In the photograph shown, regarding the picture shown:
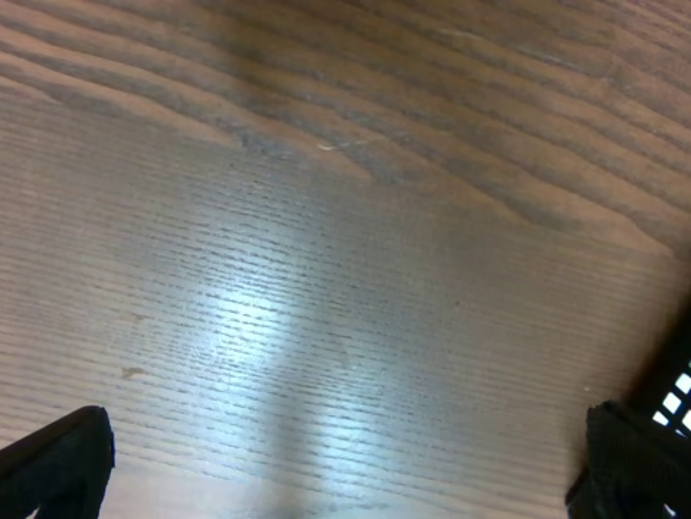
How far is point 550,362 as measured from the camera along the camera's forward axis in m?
0.250

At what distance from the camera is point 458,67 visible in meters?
0.200

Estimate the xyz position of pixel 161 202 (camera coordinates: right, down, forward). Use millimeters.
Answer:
(-82, -25, 212)

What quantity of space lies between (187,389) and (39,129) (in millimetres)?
138

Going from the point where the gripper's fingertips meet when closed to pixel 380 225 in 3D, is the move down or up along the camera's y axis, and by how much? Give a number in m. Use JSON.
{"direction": "up", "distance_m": 0.050}

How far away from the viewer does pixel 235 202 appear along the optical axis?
8.42 inches

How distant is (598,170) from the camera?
0.217 m

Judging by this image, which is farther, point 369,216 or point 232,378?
point 232,378

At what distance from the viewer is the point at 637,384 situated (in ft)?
0.842

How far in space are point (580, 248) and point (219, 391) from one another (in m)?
0.198

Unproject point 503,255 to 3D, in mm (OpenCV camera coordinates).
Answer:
(78, -2, 229)

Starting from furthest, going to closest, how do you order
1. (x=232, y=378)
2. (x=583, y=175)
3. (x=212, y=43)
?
(x=232, y=378)
(x=583, y=175)
(x=212, y=43)

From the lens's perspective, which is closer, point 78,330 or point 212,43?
point 212,43

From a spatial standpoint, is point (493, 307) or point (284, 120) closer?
point (284, 120)

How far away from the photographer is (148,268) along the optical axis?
22.2 centimetres

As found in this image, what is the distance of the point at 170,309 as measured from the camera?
229mm

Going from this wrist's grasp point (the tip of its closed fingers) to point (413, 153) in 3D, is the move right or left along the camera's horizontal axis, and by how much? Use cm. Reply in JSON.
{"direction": "right", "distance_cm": 2.8}

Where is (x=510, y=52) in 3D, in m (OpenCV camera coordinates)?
(0.072, -0.090, 0.199)

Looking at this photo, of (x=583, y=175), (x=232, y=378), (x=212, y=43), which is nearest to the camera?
(x=212, y=43)

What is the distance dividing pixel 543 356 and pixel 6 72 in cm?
28.1

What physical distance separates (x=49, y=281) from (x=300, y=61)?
0.153 meters

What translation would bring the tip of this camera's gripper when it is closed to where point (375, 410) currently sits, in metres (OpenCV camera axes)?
(0.013, 0.048, 0.158)

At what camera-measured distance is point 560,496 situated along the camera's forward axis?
0.280 metres

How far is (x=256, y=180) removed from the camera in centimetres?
21.1

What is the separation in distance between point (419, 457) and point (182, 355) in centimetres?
14.3

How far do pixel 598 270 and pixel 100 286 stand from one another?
24.5cm

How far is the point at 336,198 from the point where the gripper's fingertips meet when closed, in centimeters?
13.6
